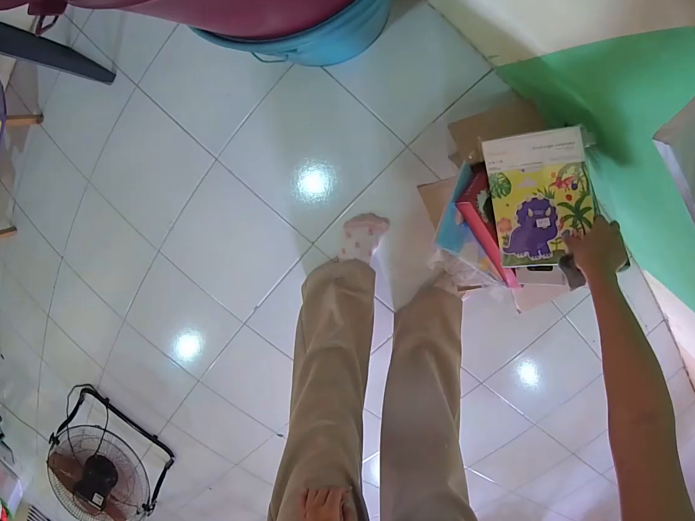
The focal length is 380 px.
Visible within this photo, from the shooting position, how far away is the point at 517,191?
1.745 ft

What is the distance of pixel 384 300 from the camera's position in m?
0.899

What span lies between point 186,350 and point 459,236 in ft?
2.827

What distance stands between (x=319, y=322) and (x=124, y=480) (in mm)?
1219

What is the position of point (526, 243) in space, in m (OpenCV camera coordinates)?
(0.277, -0.028, 0.546)

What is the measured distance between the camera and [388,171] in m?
0.799

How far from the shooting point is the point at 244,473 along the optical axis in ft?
4.156

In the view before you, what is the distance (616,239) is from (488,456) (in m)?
1.016

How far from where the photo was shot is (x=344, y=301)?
769 millimetres

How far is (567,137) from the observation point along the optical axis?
1.500 feet

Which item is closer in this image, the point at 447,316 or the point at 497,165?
the point at 497,165

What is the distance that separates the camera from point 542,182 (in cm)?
50.2

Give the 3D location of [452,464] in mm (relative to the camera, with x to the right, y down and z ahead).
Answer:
(152, 314, 508)

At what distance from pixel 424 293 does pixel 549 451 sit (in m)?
0.860

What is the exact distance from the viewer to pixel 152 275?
3.145 ft

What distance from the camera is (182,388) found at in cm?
111.2

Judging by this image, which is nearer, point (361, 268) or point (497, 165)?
point (497, 165)

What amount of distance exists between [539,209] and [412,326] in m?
0.407

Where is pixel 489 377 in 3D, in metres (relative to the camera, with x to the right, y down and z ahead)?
(0.400, 0.335, 0.998)

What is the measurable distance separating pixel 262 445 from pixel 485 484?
0.851 metres
